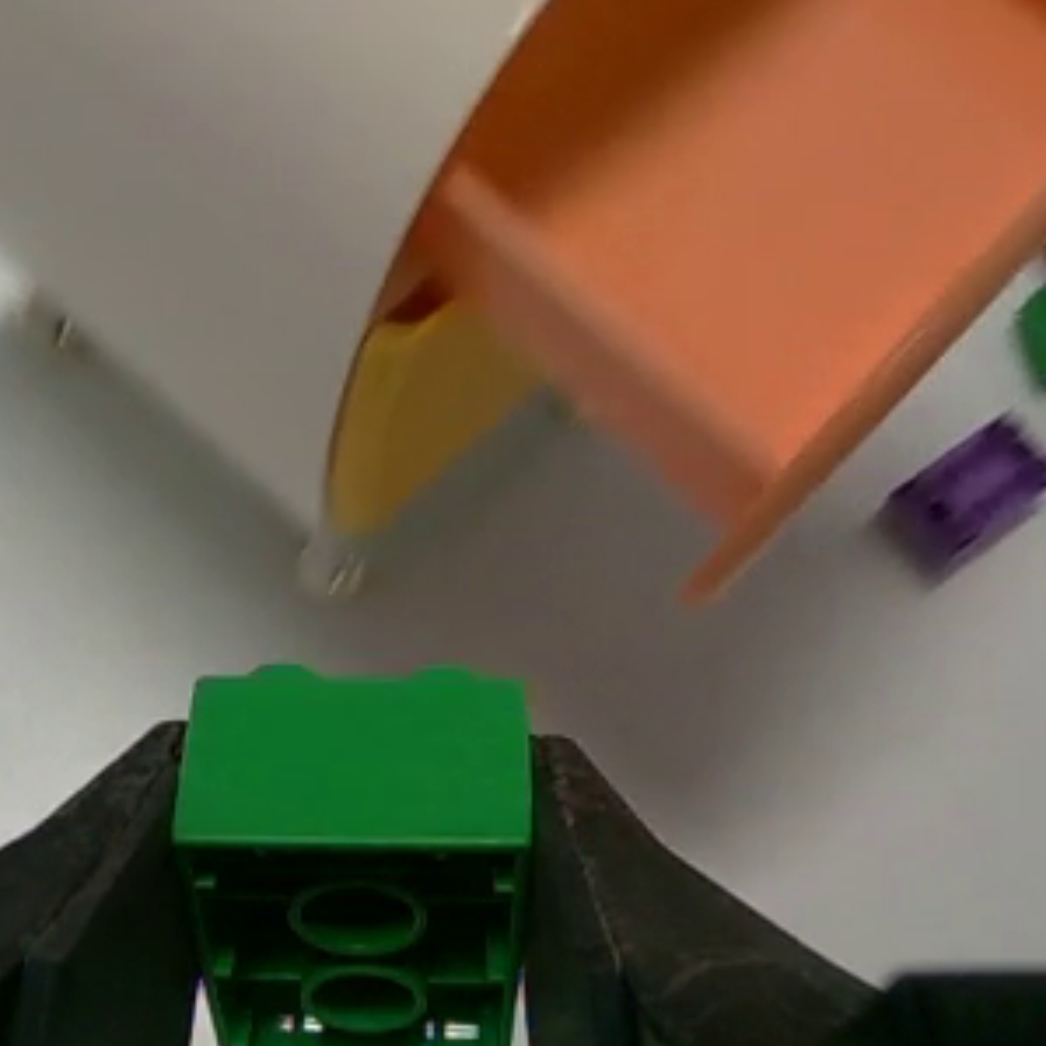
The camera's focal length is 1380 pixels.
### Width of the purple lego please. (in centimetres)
about 3.3 cm

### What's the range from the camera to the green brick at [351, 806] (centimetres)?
about 12.6 cm

